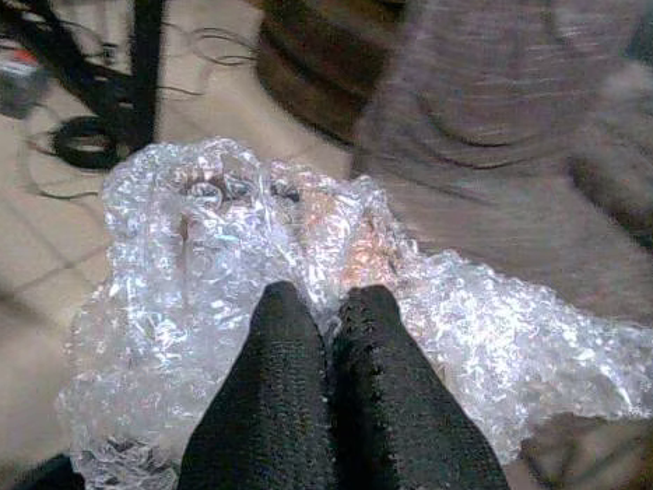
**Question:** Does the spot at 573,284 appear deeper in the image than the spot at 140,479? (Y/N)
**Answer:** Y

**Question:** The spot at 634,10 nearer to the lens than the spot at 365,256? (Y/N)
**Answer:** N

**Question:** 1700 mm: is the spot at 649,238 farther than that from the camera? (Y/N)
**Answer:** N

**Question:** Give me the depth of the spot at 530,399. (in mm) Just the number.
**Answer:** 124

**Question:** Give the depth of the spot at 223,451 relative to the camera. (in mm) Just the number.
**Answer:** 59

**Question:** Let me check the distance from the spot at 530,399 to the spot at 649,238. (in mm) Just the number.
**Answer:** 978

